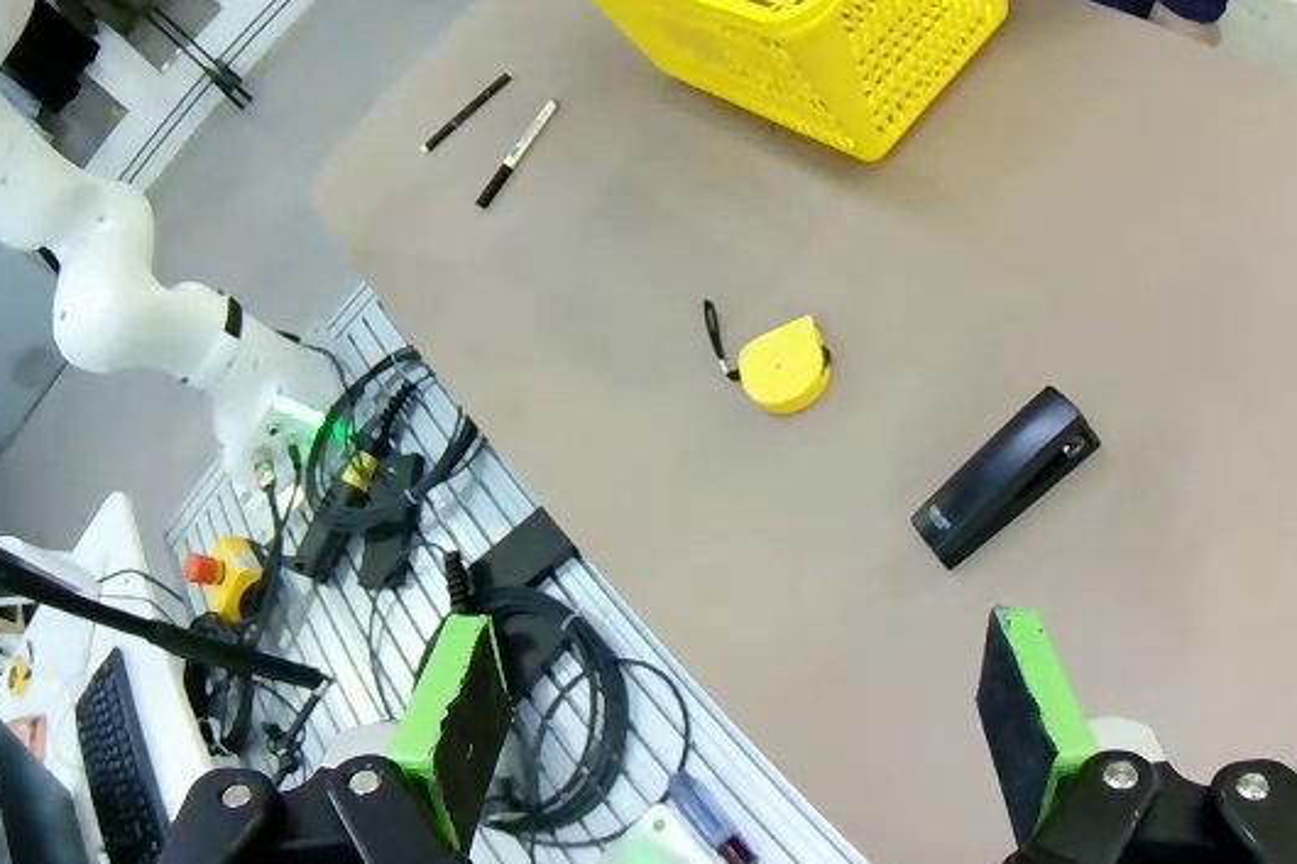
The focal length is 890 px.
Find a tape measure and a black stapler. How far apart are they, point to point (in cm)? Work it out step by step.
Tape measure: at (781, 368), depth ≈ 59.2 cm
Black stapler: at (1048, 436), depth ≈ 46.5 cm
Offset in the image plane ≈ 14.5 cm
Depth offset = 59.2 - 46.5 = 12.7 cm
Straight-line distance = √(offset in the image plane² + depth offset²) = √(14.5² + 12.7²) = 19.3 cm
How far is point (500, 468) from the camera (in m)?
0.88
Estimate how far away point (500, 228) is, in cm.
83.3
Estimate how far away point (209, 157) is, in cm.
342.7
